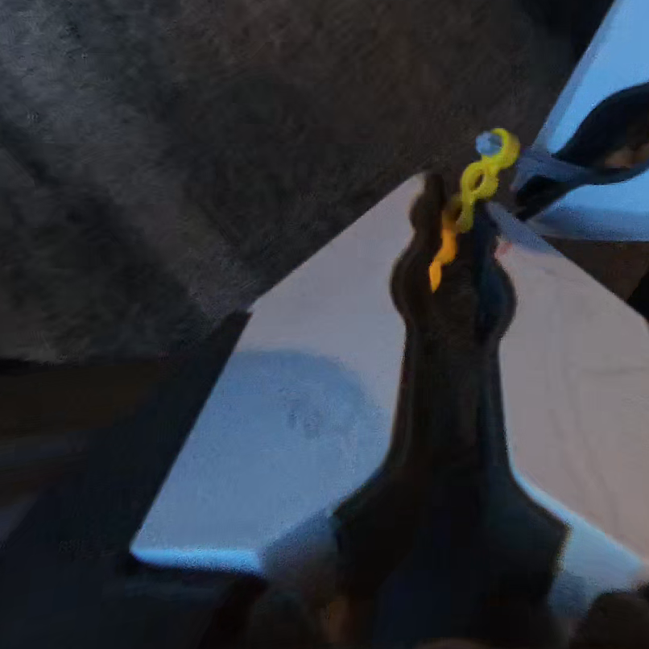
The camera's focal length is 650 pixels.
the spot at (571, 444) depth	74 mm
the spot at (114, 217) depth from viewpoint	694 mm
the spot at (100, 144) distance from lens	689 mm
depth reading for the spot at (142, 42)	679 mm
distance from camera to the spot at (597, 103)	120 mm
